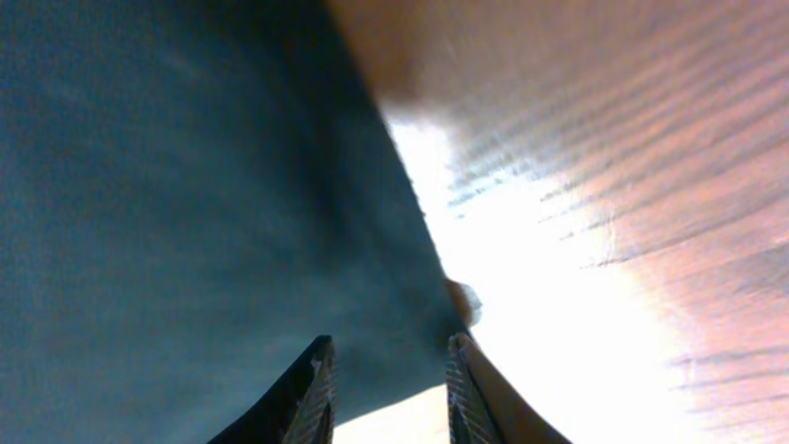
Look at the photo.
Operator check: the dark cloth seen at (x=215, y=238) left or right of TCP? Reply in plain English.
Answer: Left, judging by the image.
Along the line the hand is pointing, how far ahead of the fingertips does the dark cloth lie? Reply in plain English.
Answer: 33 mm or so.
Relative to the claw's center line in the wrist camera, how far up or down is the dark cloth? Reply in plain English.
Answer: You need 17 mm up.
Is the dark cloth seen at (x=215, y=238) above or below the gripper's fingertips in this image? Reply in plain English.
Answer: In the image, the dark cloth seen at (x=215, y=238) is above the gripper's fingertips.
